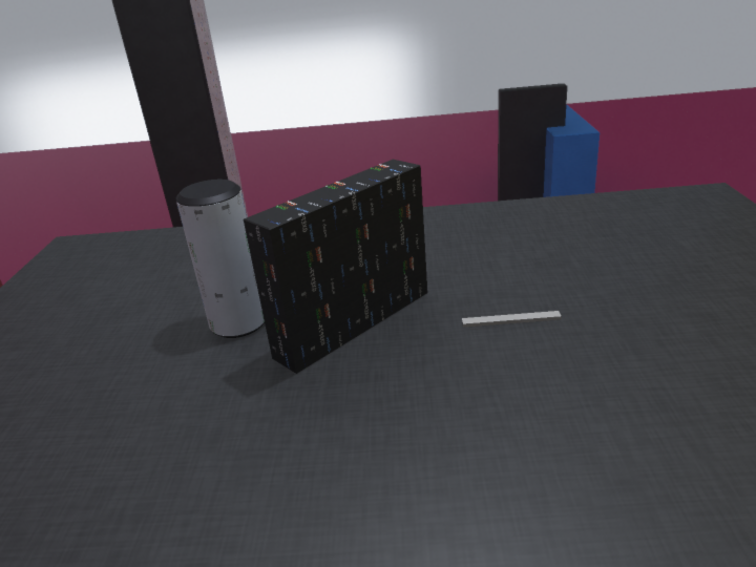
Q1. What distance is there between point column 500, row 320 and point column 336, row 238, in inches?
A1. 6.4 inches

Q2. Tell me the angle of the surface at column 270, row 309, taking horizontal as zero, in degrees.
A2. 90 degrees

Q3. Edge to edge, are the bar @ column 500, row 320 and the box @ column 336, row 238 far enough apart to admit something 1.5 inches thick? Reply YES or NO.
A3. YES

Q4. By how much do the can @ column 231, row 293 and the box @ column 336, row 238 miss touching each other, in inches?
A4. 1.8 inches

